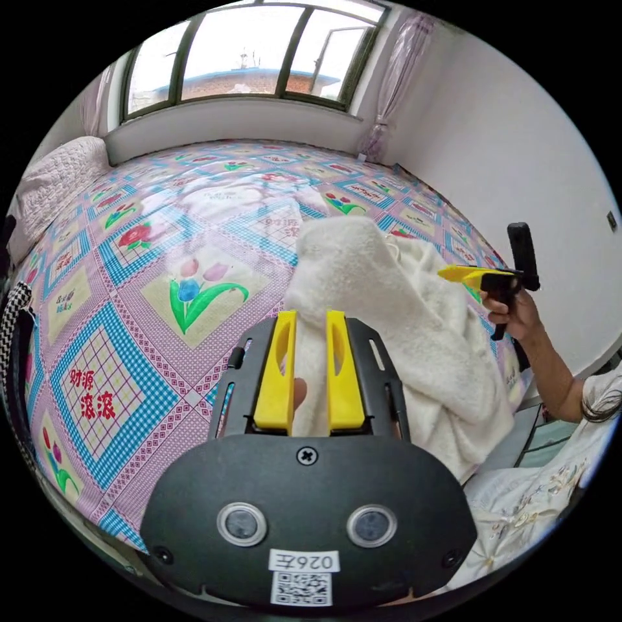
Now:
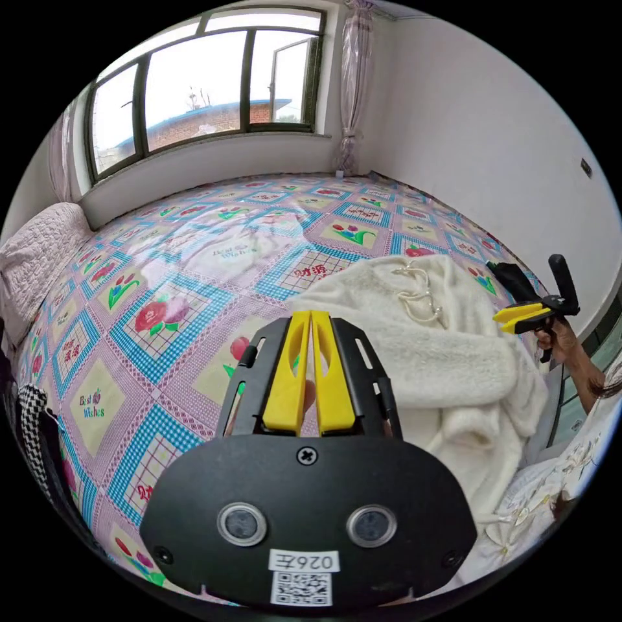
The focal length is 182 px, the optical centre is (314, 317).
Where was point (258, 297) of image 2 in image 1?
[223, 232]
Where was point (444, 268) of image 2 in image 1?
[424, 253]
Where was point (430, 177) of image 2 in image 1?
[451, 183]
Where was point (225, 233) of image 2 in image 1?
[222, 181]
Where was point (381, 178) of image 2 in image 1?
[404, 173]
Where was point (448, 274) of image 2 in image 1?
[425, 258]
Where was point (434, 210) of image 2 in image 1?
[445, 214]
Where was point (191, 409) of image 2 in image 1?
[132, 308]
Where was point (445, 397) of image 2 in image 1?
hidden
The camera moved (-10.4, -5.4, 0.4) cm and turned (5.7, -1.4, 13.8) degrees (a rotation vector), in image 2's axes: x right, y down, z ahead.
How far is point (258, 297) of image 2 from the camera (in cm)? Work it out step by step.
In image 1: (223, 232)
Lens distortion: too large to triangulate
Estimated depth ≈ 34.6 cm
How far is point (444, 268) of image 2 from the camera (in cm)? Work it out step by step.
In image 1: (424, 253)
Lens distortion: too large to triangulate
Estimated depth ≈ 40.7 cm
